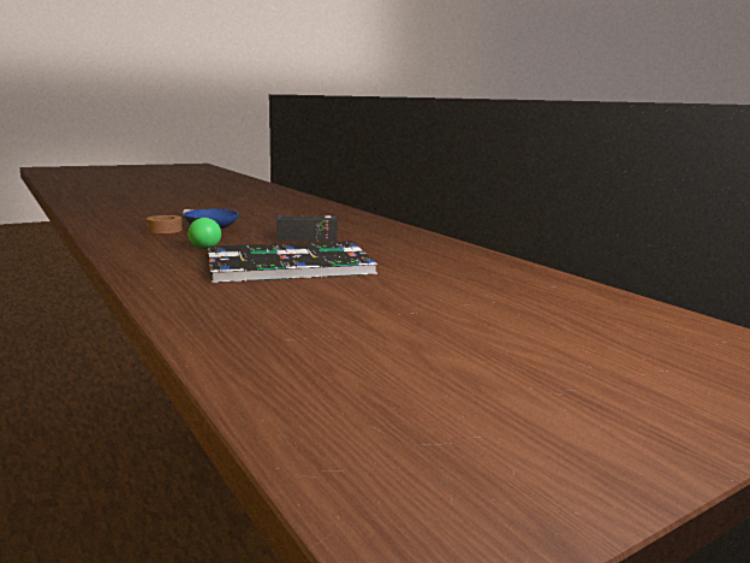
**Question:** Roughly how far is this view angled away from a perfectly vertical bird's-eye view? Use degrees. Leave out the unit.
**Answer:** 74

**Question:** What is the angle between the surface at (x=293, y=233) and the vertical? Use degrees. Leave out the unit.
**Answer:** 0

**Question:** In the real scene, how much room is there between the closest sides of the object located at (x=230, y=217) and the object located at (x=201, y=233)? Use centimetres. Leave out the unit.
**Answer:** 9.4

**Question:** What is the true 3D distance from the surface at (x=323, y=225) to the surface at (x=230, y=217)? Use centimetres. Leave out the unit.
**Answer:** 16.5

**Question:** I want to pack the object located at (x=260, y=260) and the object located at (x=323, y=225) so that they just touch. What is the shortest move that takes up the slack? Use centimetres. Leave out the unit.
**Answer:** 5.7

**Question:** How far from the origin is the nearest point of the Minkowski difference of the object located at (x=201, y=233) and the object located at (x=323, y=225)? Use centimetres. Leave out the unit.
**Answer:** 8.4

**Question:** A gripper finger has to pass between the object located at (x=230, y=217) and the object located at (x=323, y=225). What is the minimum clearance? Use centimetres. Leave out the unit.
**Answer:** 9.0

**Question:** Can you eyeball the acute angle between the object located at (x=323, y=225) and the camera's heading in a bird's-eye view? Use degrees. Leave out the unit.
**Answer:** 83

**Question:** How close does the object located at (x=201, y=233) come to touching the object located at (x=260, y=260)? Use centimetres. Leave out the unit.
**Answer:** 1.8

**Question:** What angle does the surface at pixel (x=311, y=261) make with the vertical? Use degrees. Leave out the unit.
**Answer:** 89

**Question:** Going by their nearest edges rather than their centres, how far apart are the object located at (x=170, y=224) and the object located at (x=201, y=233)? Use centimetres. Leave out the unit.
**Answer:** 10.4

